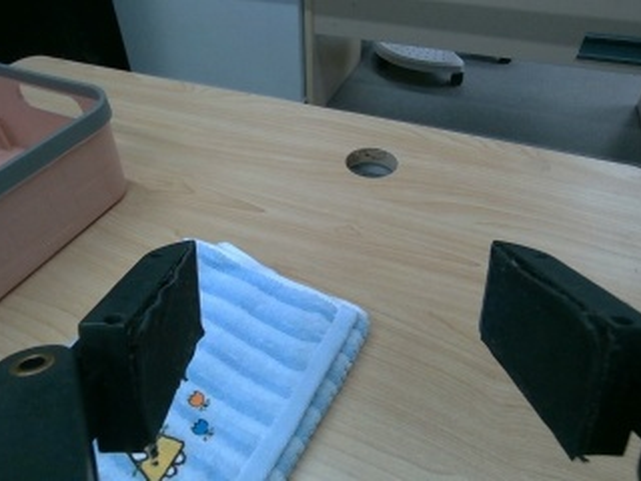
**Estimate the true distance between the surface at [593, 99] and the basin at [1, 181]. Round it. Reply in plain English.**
The distance is about 7 feet.

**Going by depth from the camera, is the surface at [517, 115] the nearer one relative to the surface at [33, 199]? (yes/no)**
no

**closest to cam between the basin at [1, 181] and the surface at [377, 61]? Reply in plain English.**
The basin at [1, 181] is closer.

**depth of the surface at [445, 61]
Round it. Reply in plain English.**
6 feet.

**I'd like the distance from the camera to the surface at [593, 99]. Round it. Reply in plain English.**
Looks like 6 feet.

